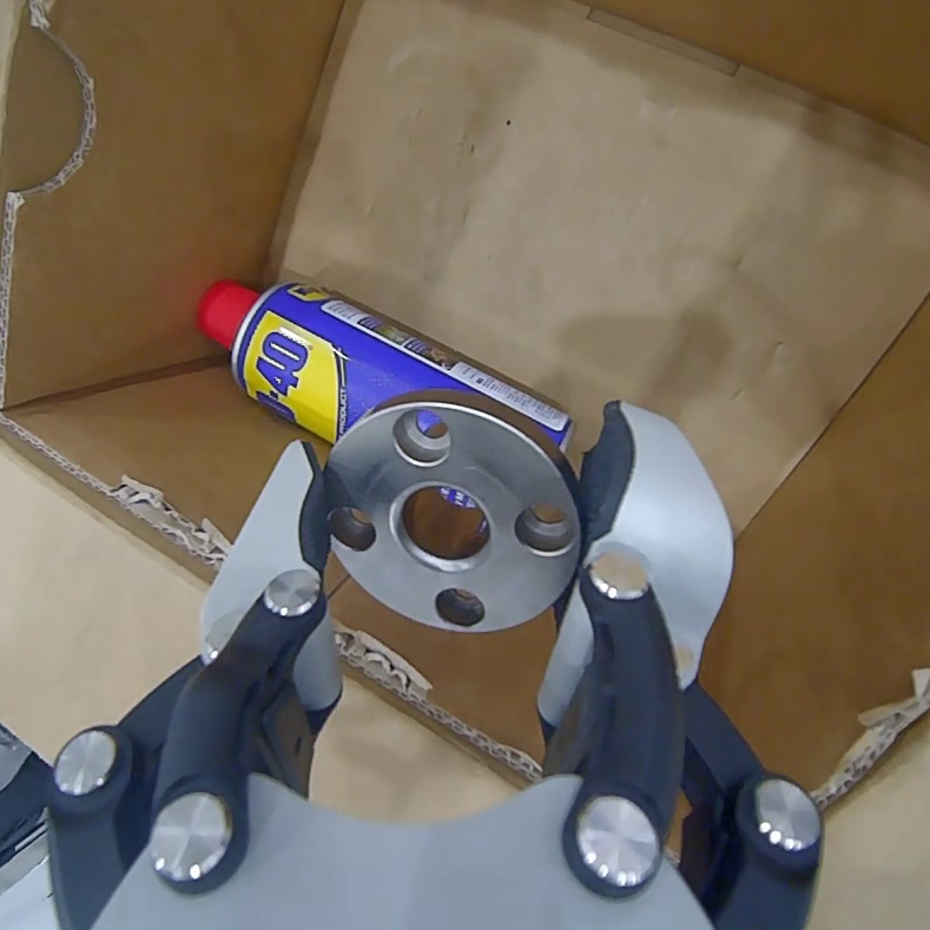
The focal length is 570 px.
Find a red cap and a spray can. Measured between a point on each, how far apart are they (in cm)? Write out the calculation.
Red cap: at (226, 304), depth ≈ 28.3 cm
Spray can: at (315, 356), depth ≈ 25.4 cm
Gap across the image ≈ 5.9 cm
Depth gap = 28.3 − 25.4 = 2.9 cm
Distance = √(gap across the image² + depth gap²) = √(5.9² + 2.9²) = 6.6 cm
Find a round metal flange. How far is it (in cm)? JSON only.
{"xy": [456, 525], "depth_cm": 13.2}
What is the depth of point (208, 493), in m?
0.223
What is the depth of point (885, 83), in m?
0.168
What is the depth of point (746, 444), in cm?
25.8
